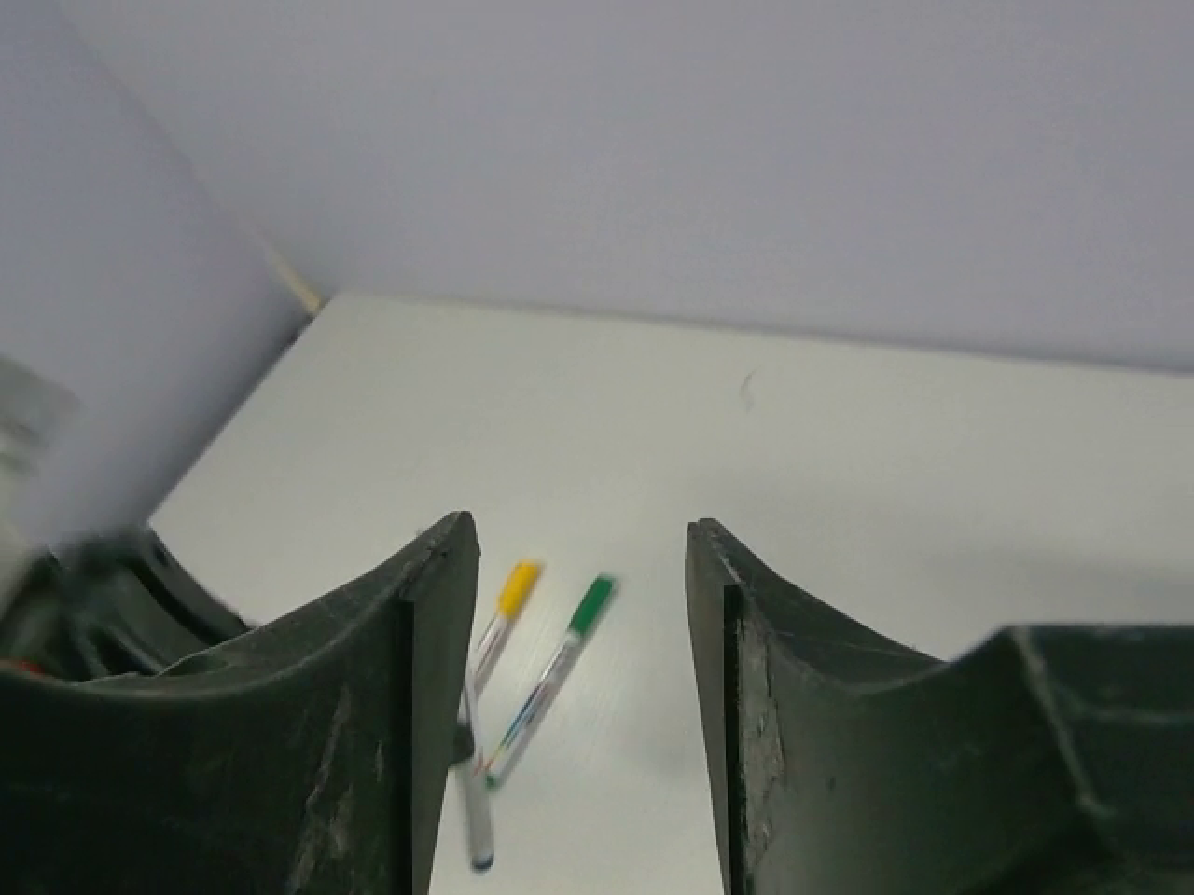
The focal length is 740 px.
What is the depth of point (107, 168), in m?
0.628
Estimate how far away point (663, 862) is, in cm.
36.7
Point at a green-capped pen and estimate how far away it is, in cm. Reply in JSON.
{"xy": [599, 592], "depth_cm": 46.5}
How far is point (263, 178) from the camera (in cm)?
66.3
